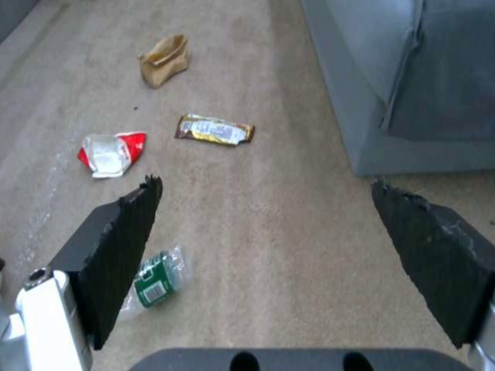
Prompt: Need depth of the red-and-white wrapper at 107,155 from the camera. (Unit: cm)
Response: 60.9

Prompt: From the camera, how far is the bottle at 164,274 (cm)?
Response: 41.1

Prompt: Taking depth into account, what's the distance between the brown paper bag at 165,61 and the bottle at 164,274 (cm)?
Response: 58.0

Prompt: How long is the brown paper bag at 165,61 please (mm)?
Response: 164

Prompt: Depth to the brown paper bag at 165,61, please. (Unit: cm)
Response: 80.1

